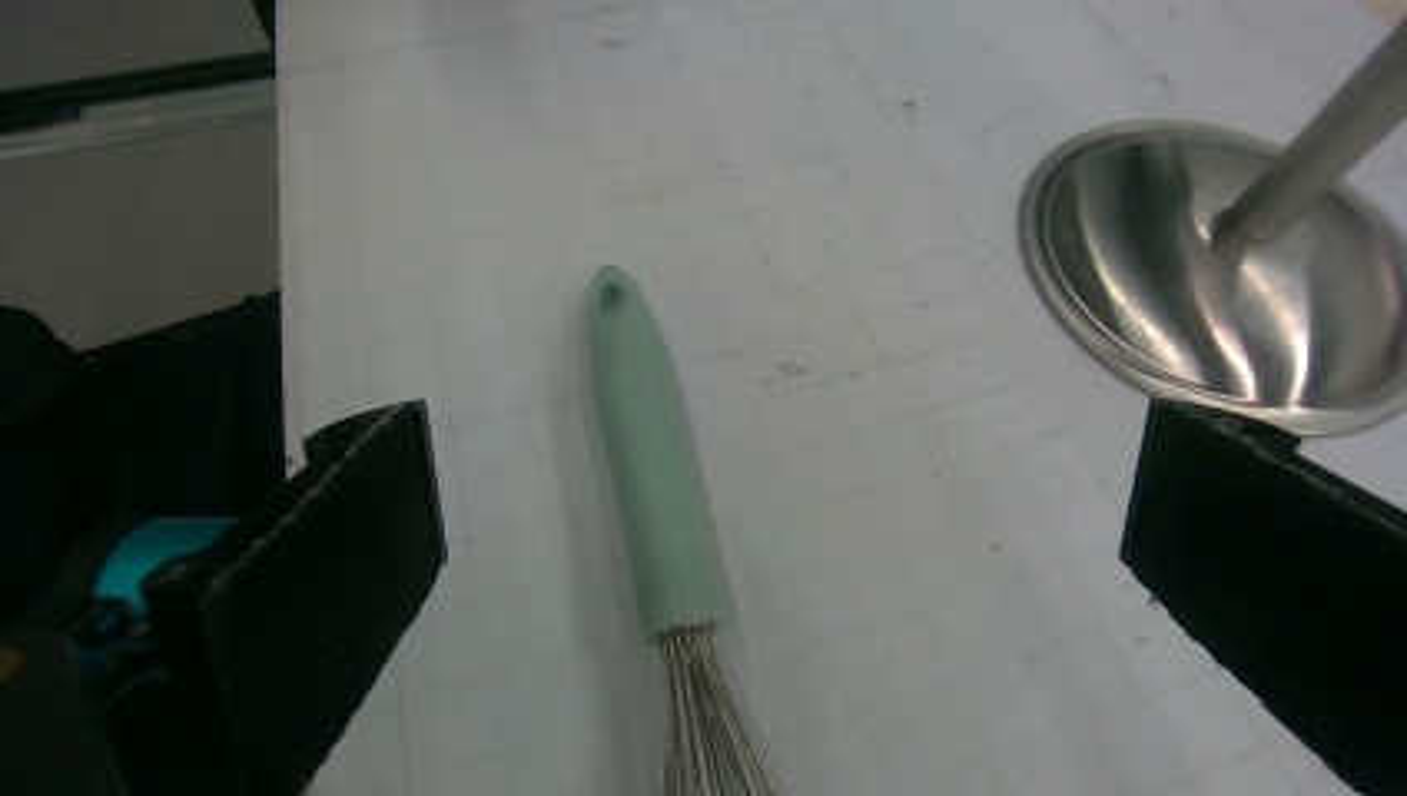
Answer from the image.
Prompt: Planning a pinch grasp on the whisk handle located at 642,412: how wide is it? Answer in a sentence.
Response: The real-world width of the whisk handle located at 642,412 is close to 2.4 cm.

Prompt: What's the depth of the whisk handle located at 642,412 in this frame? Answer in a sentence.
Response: The camera depth at the whisk handle located at 642,412 is 20.8 cm.

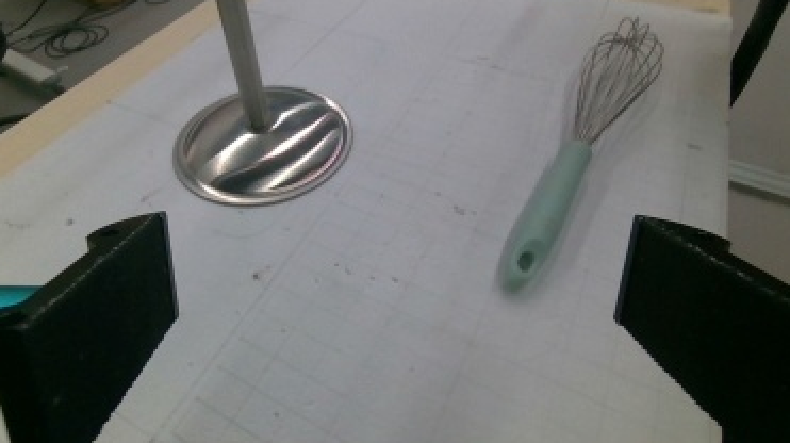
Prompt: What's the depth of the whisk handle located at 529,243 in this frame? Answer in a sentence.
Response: The camera depth at the whisk handle located at 529,243 is 28.1 cm.

